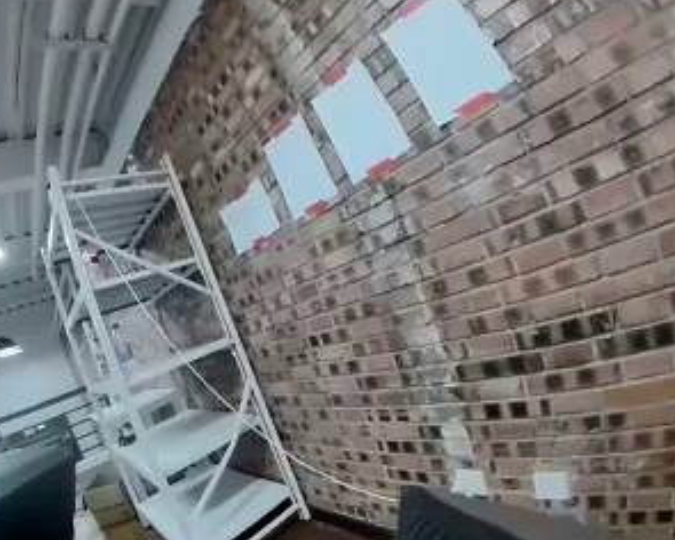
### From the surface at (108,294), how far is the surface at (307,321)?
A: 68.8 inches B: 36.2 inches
B: 36.2 inches

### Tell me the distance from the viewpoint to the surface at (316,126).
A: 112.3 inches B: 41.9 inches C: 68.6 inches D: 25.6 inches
B: 41.9 inches

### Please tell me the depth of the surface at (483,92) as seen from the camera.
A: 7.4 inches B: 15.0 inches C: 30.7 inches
C: 30.7 inches

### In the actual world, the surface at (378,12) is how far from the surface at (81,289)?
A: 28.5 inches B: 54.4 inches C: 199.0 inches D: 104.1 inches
B: 54.4 inches

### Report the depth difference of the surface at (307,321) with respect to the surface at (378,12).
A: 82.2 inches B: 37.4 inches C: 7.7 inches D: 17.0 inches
D: 17.0 inches

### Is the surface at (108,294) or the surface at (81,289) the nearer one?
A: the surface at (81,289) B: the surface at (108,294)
A: the surface at (81,289)

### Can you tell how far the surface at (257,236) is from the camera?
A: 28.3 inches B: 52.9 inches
B: 52.9 inches

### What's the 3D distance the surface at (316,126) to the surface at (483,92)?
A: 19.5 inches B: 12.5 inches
A: 19.5 inches

